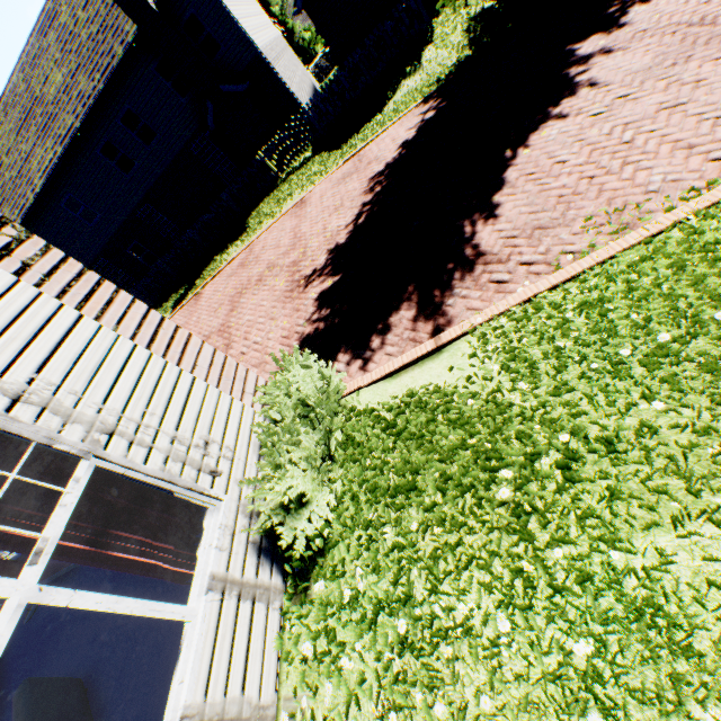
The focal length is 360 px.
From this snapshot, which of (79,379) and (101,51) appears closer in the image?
(79,379)

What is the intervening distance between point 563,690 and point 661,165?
5.54m

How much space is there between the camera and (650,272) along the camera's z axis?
367 cm

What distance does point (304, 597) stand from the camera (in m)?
3.36

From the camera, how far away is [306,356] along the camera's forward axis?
16.1ft

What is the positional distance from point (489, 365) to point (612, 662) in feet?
8.59

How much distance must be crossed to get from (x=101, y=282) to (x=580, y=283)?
558cm

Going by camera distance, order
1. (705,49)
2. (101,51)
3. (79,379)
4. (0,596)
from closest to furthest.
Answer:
(0,596) < (79,379) < (705,49) < (101,51)

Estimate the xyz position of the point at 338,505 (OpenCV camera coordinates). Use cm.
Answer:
(-23, 149, 371)

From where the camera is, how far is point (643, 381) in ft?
10.2

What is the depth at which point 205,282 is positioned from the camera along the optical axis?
14727 mm

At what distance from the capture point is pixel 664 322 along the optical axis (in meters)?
3.25

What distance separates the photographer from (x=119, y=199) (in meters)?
19.4

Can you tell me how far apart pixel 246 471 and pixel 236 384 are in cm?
165

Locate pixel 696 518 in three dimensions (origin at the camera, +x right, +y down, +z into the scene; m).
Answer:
(2.22, 1.05, 2.38)

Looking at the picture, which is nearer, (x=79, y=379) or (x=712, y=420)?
(x=712, y=420)

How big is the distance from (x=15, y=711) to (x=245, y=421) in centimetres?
425

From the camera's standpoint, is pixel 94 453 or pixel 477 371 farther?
pixel 477 371

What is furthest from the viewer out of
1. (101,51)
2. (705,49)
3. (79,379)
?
(101,51)

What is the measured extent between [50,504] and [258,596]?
189 centimetres

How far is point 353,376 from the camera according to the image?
5.39m

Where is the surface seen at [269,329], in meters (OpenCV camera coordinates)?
(-2.06, -0.70, 8.20)

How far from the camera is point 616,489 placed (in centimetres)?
268
